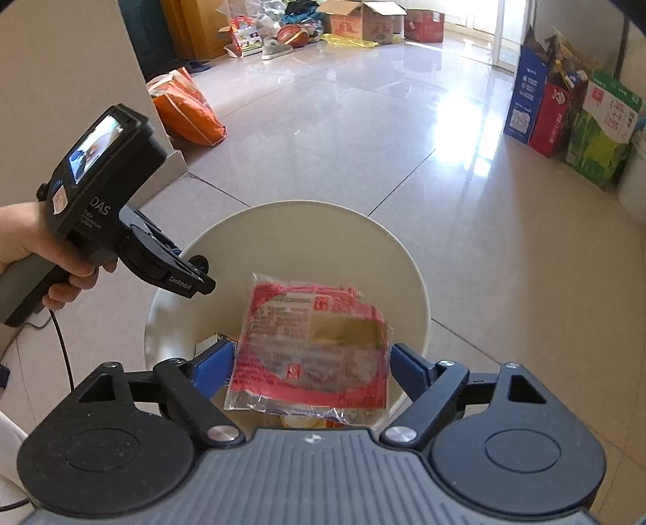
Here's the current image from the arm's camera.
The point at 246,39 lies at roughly 1621 millimeters from the camera.
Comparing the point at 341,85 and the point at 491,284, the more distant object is the point at 341,85.
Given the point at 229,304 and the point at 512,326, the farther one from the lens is the point at 512,326.
